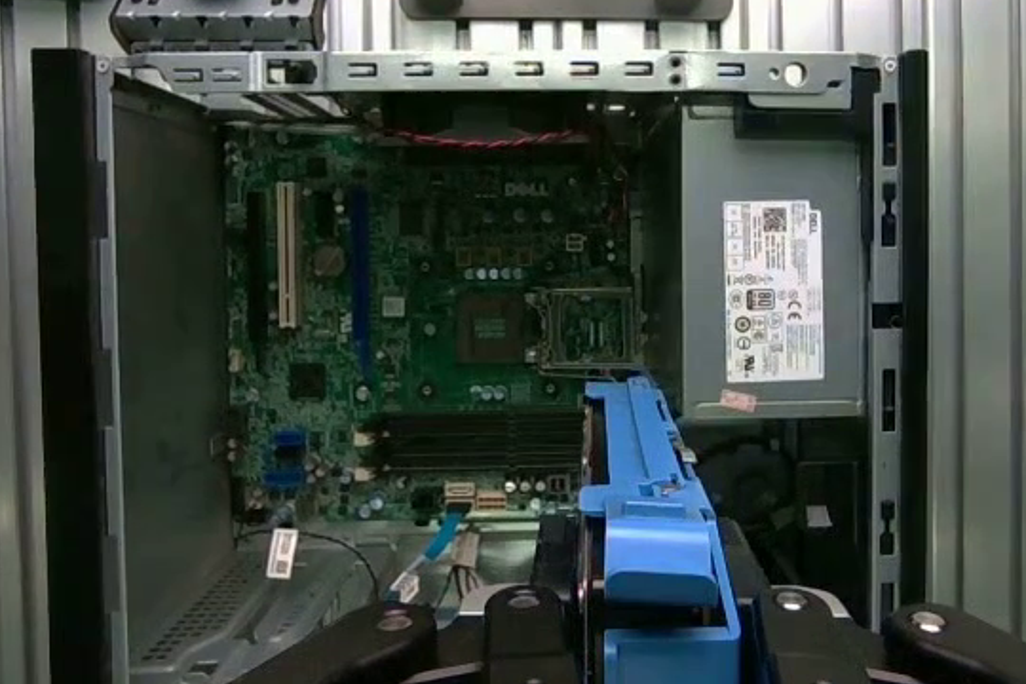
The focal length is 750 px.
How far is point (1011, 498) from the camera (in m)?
0.50
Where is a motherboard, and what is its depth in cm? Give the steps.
Position in the image: (466, 308)
Edge pixels: (229, 324), (638, 320)
Size in pixels = sqrt((638 - 229)**2 + (324 - 320)**2) = 409 px
True size ~ 24.5 cm
Distance from the camera = focal length * true size / size in pixels = 750 * 24.5 / 409 = 44.9 cm
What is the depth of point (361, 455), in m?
0.45
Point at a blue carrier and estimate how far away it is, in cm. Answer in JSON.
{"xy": [645, 523], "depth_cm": 12.5}
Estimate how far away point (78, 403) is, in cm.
29.4
